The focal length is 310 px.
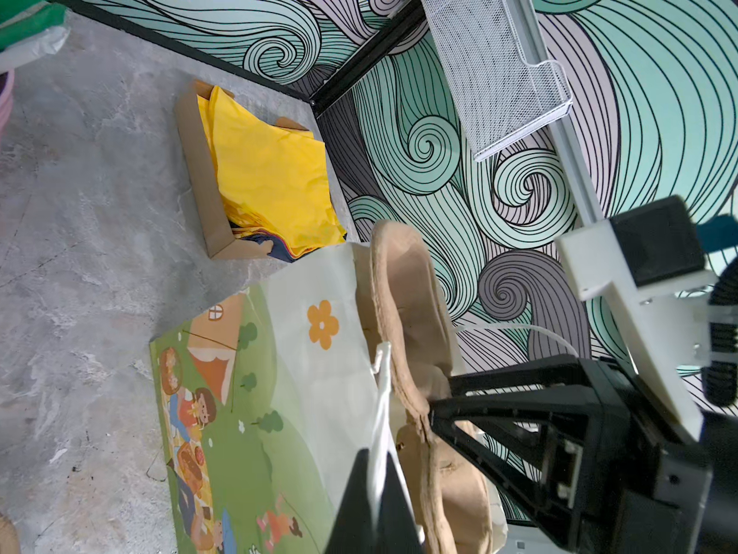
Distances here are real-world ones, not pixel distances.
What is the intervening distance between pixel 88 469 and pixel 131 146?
31.4cm

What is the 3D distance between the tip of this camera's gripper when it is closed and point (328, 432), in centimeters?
9.0

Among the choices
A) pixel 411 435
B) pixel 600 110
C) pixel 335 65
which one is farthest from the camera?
pixel 335 65

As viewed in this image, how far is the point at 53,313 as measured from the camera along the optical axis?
26.6cm

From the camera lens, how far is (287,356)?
0.636 ft

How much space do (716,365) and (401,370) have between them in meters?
0.136

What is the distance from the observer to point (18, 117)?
291 mm

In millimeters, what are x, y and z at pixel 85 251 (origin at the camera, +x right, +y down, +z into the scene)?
(-272, -23, 298)

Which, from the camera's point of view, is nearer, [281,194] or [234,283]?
[234,283]

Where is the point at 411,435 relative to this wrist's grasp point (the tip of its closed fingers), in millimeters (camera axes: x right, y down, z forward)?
(24, 27, 73)

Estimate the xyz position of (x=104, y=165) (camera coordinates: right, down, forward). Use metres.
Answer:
(-0.284, -0.112, 0.335)

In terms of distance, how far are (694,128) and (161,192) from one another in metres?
0.741

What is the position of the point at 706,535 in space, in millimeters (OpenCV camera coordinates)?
(138, 98, 123)

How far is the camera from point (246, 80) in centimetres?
57.4

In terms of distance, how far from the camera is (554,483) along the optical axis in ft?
0.465

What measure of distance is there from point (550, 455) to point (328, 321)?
0.126 m

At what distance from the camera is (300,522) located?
187 mm

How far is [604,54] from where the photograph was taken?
496mm

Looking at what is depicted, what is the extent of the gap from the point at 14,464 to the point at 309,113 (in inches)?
26.08

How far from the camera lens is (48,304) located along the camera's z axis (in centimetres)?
26.6

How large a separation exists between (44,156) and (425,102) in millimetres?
592

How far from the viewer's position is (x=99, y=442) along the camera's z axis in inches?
10.33

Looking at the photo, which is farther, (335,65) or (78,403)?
(335,65)

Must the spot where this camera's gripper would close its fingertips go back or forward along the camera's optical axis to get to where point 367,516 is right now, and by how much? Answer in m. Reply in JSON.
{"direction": "back", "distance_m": 0.027}

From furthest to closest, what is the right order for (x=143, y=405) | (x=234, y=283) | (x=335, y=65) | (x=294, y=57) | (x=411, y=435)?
(x=335, y=65) > (x=294, y=57) > (x=234, y=283) > (x=143, y=405) > (x=411, y=435)

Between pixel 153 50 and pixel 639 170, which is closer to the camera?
pixel 153 50

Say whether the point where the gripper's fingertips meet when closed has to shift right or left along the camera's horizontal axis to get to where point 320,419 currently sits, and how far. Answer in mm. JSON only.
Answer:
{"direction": "left", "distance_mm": 27}
